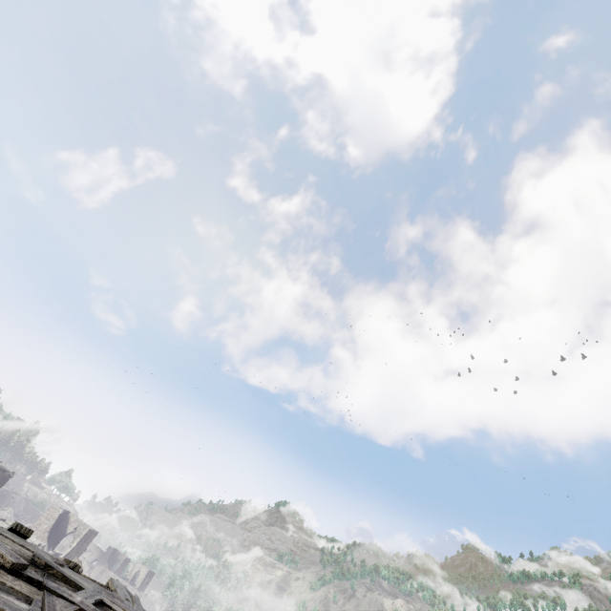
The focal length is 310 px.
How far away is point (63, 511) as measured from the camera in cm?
4319

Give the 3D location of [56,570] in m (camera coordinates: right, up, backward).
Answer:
(-5.07, -5.40, -6.23)

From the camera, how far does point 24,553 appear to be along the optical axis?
639cm

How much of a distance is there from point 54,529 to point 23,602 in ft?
197

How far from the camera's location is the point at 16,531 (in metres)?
7.01

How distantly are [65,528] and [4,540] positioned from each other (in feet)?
188

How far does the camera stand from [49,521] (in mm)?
41938

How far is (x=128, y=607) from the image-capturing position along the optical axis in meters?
7.46

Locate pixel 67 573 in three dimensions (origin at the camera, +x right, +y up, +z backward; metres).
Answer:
(-5.03, -5.65, -6.45)

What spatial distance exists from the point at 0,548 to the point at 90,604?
6.26ft

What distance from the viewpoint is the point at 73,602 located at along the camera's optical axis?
540 centimetres

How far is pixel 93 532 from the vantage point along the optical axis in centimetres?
4494

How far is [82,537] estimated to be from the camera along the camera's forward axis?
42.8 m

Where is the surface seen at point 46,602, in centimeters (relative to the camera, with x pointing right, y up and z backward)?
(-411, -472, -484)

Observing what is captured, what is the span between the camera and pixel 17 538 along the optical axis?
6.76m
